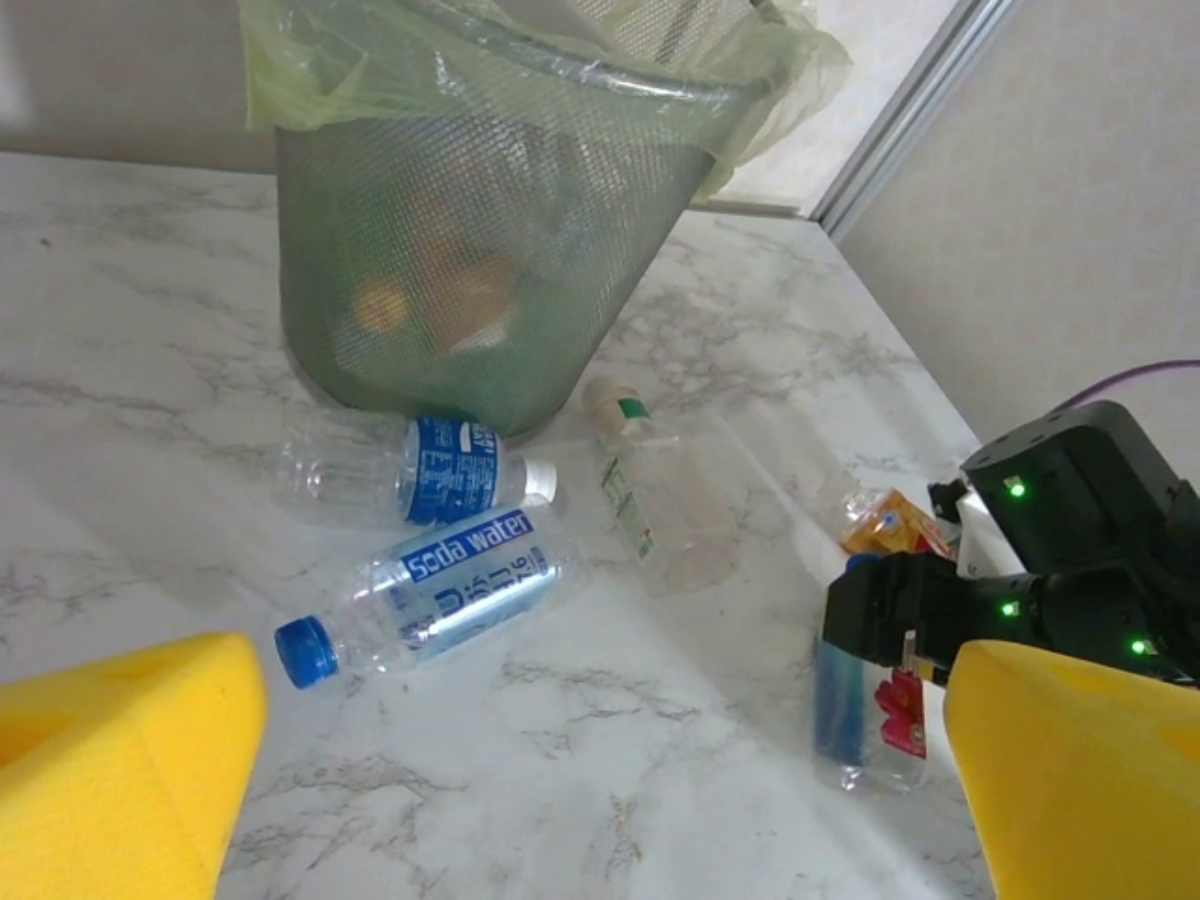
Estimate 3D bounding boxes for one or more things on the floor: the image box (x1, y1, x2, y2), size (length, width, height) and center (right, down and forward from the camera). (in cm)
clear plastic bottle: [276, 502, 585, 688]; [18.6, 5.6, 5.7]; [-7.9, 7.9, 40.3] cm
clear plastic bottle: [272, 411, 557, 529]; [15.7, 5.2, 6.0]; [-10.6, 2.1, 43.5] cm
clear plastic bottle: [583, 377, 739, 596]; [16.8, 6.1, 6.2]; [2.6, 1.8, 50.1] cm

